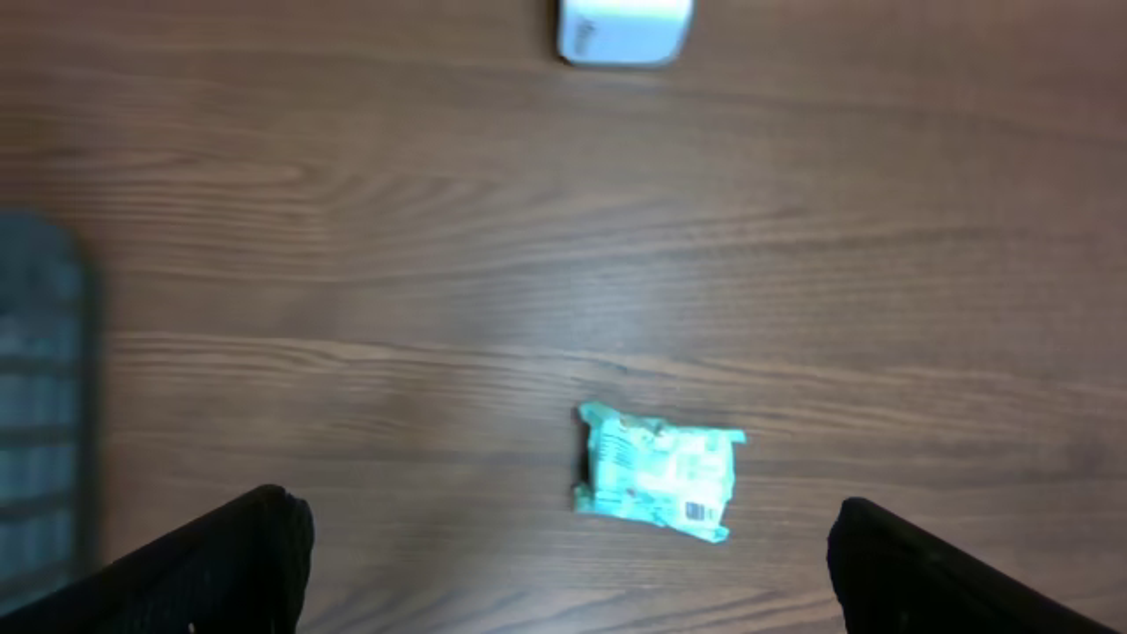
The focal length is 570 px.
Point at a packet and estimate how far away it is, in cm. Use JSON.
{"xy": [655, 474], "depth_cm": 37.9}
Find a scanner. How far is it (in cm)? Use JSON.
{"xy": [626, 30], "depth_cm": 40.3}
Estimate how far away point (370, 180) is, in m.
0.41
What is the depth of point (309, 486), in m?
0.38
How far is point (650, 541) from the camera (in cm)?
40.2
